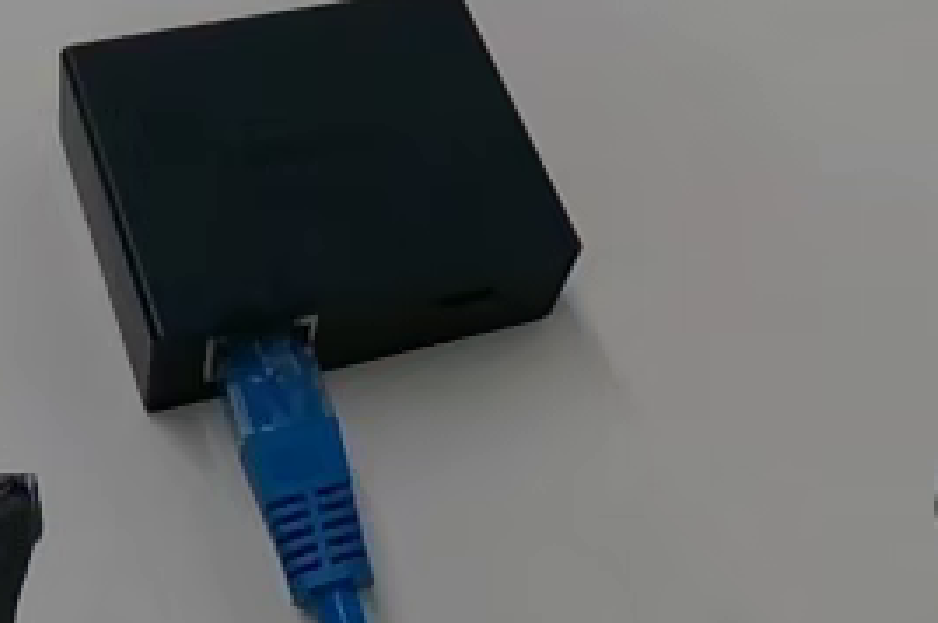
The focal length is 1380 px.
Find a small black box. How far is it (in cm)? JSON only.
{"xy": [316, 169], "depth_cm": 16.8}
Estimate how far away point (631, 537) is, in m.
0.17
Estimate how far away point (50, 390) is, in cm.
16.7
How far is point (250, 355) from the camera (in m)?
0.16
